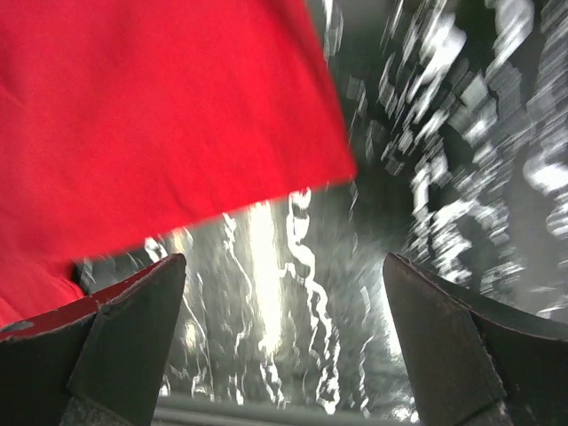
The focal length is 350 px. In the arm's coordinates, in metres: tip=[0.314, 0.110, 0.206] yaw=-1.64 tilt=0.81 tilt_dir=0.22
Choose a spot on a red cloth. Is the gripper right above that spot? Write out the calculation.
Red cloth: pixel (156, 115)
Spot straight below the gripper: (344, 218)
Error right in the image ≈ -0.192 m
Error up in the image ≈ 0.105 m
Image right, in the arm's axes = (cos(yaw), sin(yaw)) = (cos(-1.64), sin(-1.64)) = (-0.069, -0.998)
Image up, in the arm's axes = (-sin(yaw), cos(yaw)) = (0.998, -0.069)
Move = error right · image right + error up · image up = -0.192 · (-0.069, -0.998) + 0.105 · (0.998, -0.069) = (0.118, 0.184) m
Target = tip + move = (0.314, 0.110) + (0.118, 0.184) = (0.432, 0.294) m
Distance to move = √(0.118² + 0.184²) = 0.219 m
Lined up (within 0.02 m)? 0.219 ≥ 0.02, so no
